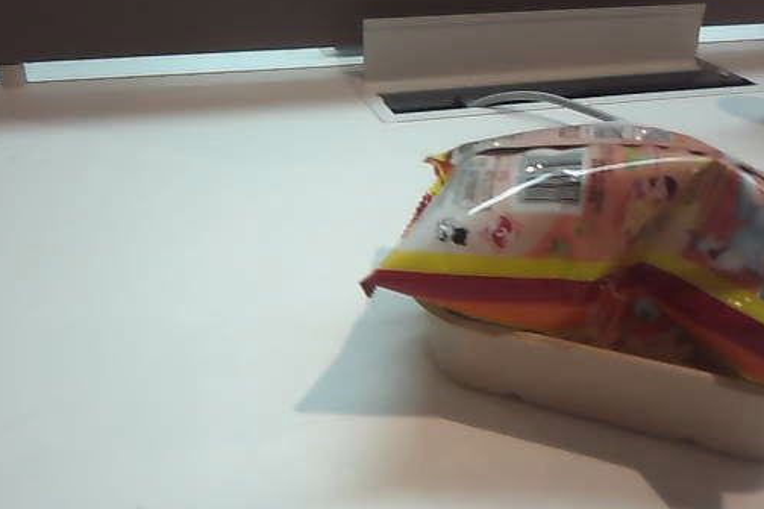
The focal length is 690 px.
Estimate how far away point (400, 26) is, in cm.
64.0
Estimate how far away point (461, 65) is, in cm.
67.3
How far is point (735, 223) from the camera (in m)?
0.236
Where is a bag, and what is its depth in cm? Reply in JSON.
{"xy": [604, 232], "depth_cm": 24.4}
